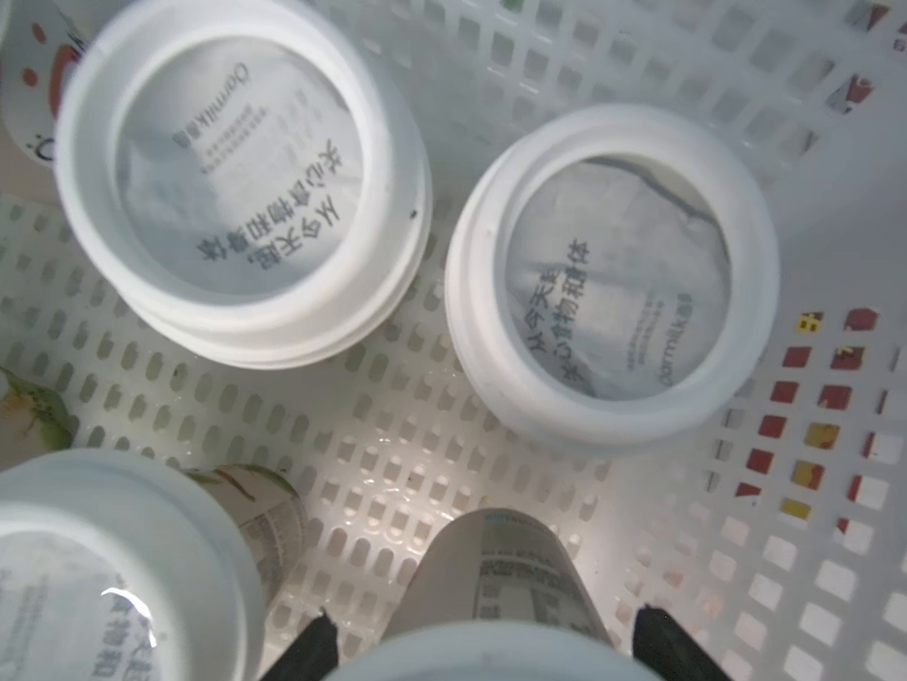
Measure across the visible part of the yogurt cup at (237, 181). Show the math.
Actual size: about 6.6 cm
Endpoints: (124, 298), (360, 54)
Apparent size = sqrt((360 - 124)^2 + (298 - 54)^2) = 339 px
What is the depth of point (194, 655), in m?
0.083
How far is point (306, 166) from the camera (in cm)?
9.1
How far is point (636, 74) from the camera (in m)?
0.114
